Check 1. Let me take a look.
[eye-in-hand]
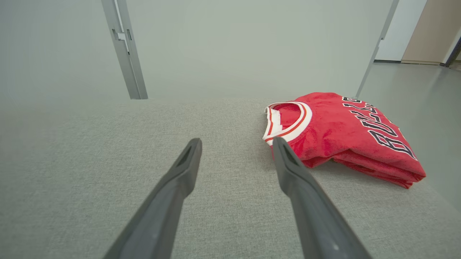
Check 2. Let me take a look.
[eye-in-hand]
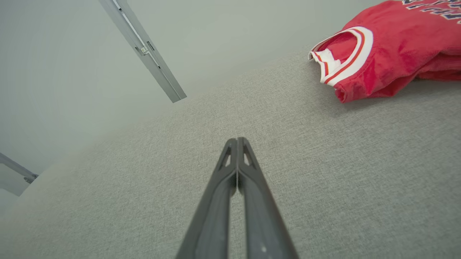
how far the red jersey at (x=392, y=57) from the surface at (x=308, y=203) approx. 16.5 cm
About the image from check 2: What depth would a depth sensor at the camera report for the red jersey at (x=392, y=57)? approx. 16.9 cm
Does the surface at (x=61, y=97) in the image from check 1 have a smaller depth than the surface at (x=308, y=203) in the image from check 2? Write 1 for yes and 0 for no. 0
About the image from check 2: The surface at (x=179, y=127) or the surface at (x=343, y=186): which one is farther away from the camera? the surface at (x=179, y=127)
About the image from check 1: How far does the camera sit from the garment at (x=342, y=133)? approx. 22.5 cm
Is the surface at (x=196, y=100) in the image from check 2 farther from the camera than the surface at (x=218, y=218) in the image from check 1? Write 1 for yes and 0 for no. 1
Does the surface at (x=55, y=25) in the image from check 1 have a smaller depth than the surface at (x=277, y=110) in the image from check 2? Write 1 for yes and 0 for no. 0
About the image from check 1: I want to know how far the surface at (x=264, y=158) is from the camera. approx. 25.3 cm
